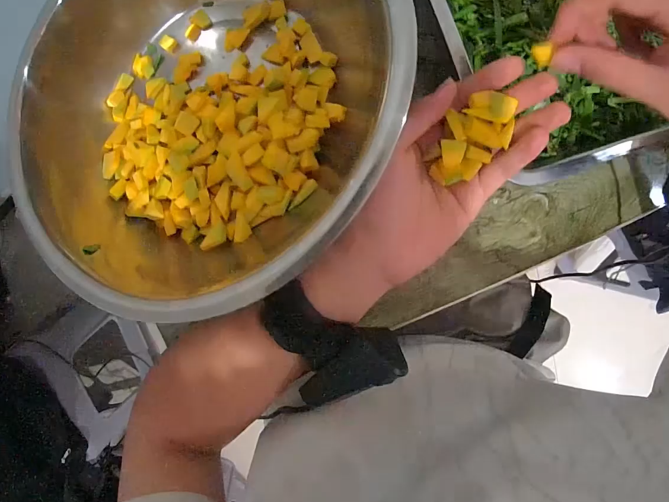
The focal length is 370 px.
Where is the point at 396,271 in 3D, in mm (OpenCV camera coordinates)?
(40, 13, 233)

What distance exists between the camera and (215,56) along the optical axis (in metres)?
0.265

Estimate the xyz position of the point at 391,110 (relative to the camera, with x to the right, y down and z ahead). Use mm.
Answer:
(26, -70, 171)

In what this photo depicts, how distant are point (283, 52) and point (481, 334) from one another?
0.351m

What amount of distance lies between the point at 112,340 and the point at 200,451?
0.389 ft

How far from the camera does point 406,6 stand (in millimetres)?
159

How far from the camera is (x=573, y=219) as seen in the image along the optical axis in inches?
11.47

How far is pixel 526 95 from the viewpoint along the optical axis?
0.183 metres

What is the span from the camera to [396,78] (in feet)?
0.549

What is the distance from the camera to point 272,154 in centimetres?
24.2

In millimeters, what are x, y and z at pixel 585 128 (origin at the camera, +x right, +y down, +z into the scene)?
(208, -109, 246)

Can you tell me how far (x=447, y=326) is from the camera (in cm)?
39.0

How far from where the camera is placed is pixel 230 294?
0.187m

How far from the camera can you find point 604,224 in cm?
29.4
